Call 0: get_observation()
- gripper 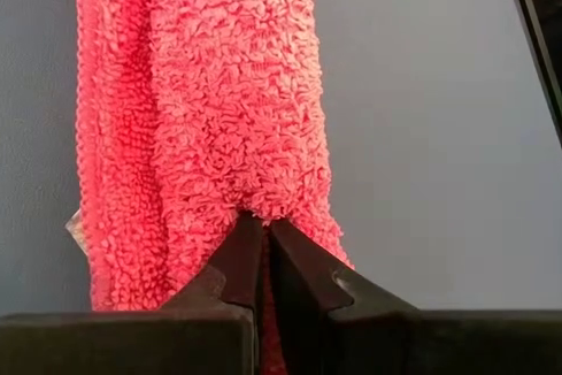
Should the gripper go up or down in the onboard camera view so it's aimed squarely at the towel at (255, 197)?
Up
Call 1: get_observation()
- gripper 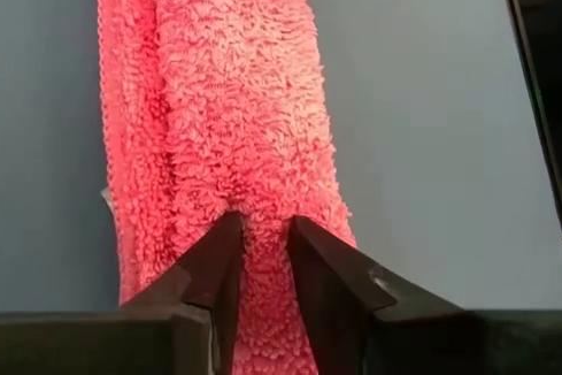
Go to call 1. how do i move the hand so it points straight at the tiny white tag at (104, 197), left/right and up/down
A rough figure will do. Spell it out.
Two inches to the left, zero inches up
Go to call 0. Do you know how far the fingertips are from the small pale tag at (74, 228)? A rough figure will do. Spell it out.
Two inches
